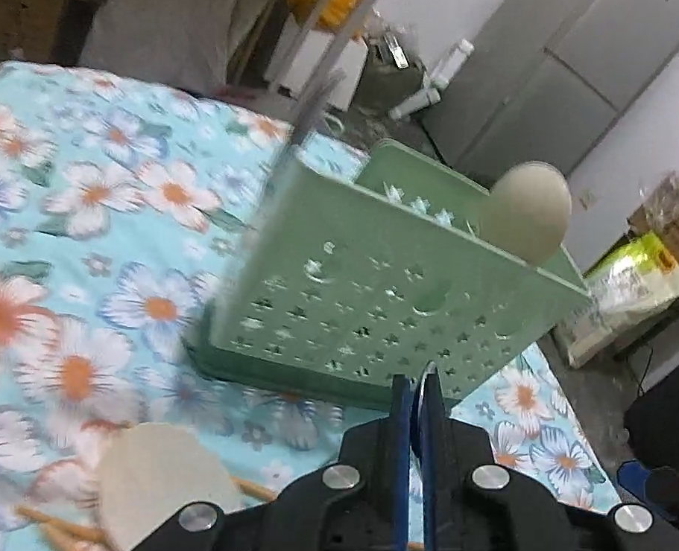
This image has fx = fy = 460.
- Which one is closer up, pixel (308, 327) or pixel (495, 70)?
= pixel (308, 327)
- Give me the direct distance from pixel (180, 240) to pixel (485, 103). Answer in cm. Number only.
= 196
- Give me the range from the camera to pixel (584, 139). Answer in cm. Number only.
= 198
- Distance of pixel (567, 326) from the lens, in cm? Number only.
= 145
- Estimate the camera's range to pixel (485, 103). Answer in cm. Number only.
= 192
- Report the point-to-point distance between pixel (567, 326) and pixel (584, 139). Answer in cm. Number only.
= 110
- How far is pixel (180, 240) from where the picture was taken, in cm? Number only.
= 29
